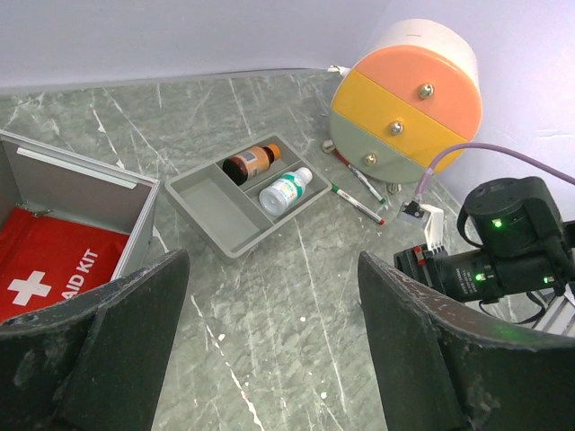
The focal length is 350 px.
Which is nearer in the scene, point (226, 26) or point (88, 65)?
point (88, 65)

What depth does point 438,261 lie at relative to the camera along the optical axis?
0.397 m

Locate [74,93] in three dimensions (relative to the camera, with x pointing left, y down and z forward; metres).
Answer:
(0.332, -0.194, 0.544)

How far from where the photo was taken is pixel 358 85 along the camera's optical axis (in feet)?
1.856

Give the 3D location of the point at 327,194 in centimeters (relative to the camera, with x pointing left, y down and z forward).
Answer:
(-7.2, -4.1, 62.6)

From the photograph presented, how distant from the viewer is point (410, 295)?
9.5 cm

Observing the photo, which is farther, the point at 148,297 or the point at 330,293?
the point at 330,293

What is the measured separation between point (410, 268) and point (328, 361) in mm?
164

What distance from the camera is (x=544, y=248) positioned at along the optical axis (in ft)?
1.101

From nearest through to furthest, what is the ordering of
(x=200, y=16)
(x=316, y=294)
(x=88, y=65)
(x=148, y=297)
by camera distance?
1. (x=148, y=297)
2. (x=316, y=294)
3. (x=88, y=65)
4. (x=200, y=16)

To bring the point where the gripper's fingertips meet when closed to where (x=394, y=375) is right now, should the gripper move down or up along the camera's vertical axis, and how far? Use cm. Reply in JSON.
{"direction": "down", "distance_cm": 2.6}

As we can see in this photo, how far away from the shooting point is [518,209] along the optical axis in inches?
12.68

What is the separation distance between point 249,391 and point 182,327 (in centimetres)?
10.6

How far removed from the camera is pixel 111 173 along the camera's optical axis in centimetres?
35.8

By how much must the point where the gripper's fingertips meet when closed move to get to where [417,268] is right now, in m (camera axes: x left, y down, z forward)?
(-0.145, 0.039, 0.245)

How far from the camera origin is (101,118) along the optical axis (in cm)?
53.8

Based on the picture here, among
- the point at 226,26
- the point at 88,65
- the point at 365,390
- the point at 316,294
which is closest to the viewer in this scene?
the point at 365,390

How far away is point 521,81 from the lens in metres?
0.656

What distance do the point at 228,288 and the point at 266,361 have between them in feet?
0.333

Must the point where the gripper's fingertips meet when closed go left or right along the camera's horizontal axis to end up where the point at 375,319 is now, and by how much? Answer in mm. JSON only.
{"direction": "right", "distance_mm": 29}

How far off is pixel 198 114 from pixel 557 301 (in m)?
0.784

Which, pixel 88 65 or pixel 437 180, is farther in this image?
pixel 437 180

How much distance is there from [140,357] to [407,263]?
33.9cm

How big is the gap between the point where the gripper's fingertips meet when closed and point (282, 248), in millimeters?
376

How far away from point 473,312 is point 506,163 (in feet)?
2.503

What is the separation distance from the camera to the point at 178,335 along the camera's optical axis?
40.1 cm

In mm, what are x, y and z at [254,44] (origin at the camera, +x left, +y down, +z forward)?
(66, -356, 718)
